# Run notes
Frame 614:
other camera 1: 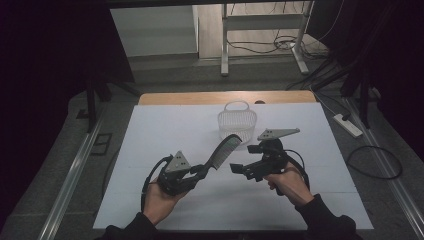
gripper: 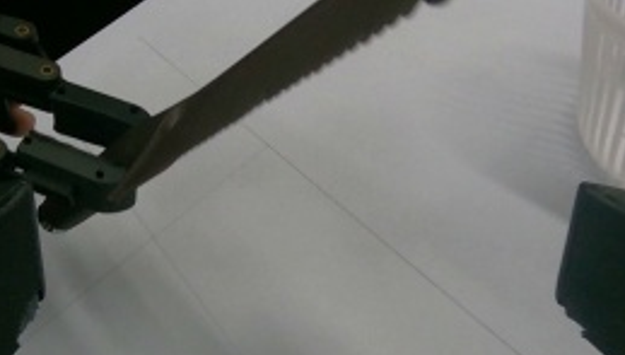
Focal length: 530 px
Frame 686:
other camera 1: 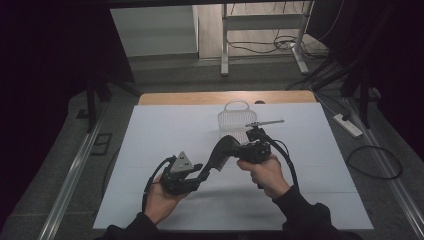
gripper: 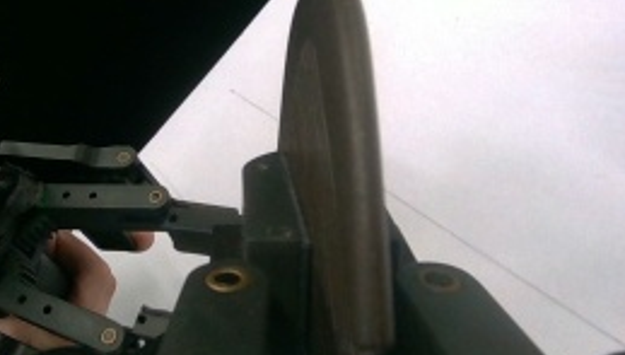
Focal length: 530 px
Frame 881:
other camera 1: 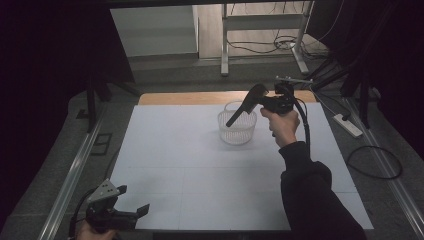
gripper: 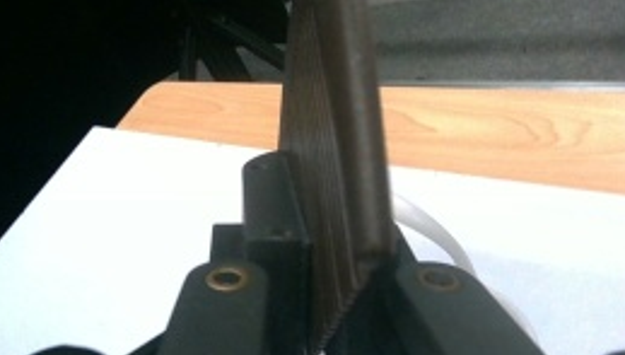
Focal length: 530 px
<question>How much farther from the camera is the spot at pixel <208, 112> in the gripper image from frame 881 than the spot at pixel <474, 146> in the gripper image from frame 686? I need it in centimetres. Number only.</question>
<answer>25</answer>
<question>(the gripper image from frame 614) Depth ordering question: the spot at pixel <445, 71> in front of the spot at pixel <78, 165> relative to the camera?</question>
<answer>nope</answer>
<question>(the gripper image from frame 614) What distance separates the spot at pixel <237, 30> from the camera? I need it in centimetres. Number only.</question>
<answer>42</answer>
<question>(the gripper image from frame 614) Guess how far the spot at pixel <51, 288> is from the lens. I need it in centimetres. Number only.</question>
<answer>31</answer>
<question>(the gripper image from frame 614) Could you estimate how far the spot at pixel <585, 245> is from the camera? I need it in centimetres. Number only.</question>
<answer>9</answer>
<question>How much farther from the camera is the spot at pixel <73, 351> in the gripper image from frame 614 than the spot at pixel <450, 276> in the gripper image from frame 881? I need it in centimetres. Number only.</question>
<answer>20</answer>
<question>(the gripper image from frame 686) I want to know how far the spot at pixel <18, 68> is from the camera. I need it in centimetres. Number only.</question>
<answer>96</answer>
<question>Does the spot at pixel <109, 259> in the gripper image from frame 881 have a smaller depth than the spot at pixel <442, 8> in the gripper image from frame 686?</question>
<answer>nope</answer>
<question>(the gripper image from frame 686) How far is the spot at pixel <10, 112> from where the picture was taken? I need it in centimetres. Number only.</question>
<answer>99</answer>
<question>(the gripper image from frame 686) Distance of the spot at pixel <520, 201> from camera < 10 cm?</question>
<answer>nope</answer>
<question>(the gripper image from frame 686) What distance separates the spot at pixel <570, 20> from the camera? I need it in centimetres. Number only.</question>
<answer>30</answer>
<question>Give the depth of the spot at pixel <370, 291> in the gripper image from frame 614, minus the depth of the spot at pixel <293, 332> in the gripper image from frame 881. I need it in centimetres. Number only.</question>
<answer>18</answer>
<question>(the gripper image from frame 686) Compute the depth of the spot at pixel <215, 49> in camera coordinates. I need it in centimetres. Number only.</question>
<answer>117</answer>
